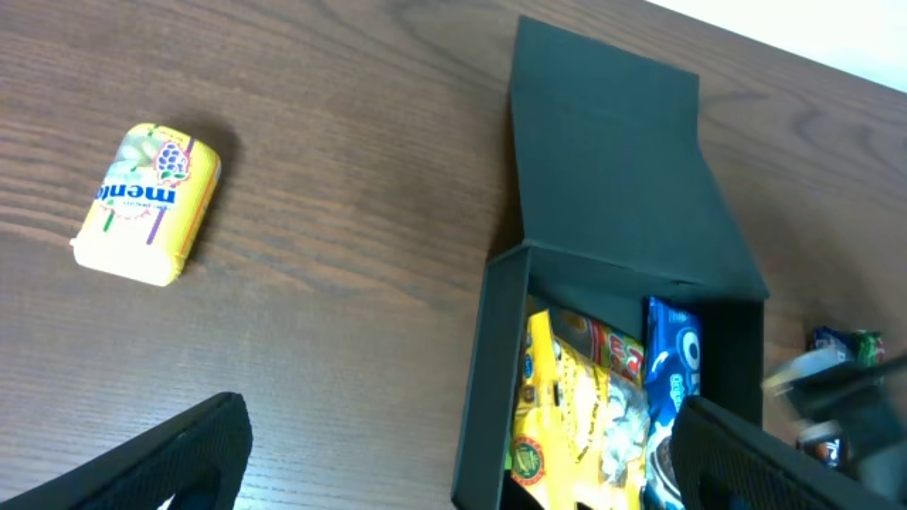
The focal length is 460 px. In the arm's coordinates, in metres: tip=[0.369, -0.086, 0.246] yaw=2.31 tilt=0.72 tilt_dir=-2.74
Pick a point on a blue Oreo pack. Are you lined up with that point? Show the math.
Blue Oreo pack: pixel (672, 342)
Going straight down, the gripper lands at: (357, 372)
Offset right in the image ≈ 0.236 m
Offset up in the image ≈ 0.024 m
Image right, in the arm's axes = (cos(yaw), sin(yaw)) = (cos(2.31), sin(2.31)) = (-0.674, 0.739)
Image up, in the arm's axes = (-sin(yaw), cos(yaw)) = (-0.739, -0.674)
Move = offset right × image right + offset up × image up = 0.236 × (-0.674, 0.739) + 0.024 × (-0.739, -0.674) = (-0.177, 0.158) m
Goal = tip + move = (0.369, -0.086) + (-0.177, 0.158) = (0.192, 0.072) m
Distance to move = √((-0.177)² + 0.158²) = 0.237 m
Lined up (within 0.02 m)? 0.237 ≥ 0.02, so no
